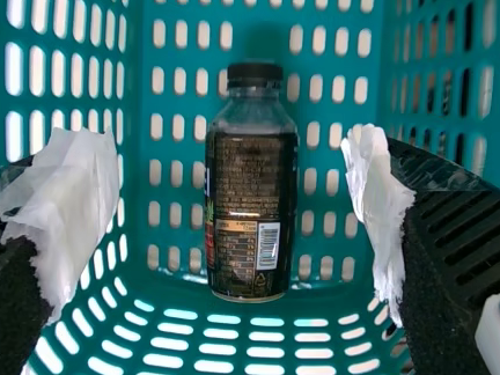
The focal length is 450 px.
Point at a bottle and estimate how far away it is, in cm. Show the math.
Position in the image: (251, 207)
Endpoints: (251, 63), (251, 301)
Span in the image = 301 - 63 = 238 px
Physical span ≈ 16.3 cm
Distance from the camera = focal length * physical span / span in the image = 450 * 16.3 / 238 = 30.8 cm
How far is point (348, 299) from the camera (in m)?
0.366
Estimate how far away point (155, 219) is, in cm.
37.3
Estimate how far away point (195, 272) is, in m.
0.378
